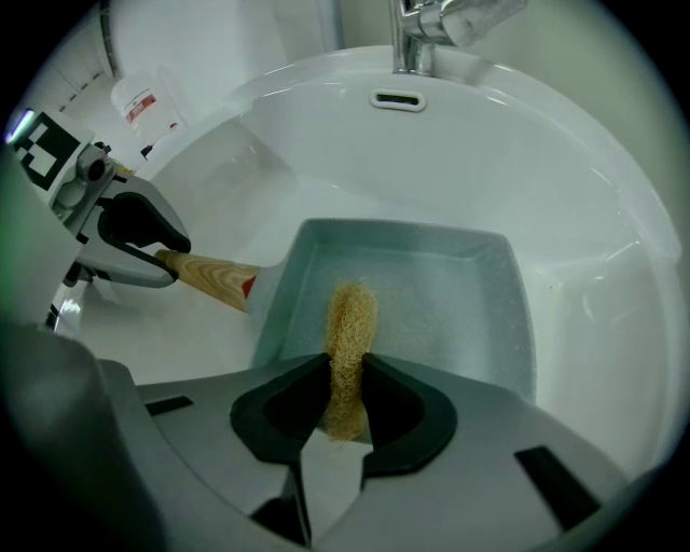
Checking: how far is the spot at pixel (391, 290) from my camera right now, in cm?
14.6 centimetres

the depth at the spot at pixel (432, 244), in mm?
147 millimetres

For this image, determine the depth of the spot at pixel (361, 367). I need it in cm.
9.3 centimetres

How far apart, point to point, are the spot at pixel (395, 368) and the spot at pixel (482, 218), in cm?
16.5 centimetres

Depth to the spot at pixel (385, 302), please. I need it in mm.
142 millimetres

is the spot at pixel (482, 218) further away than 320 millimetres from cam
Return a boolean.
False

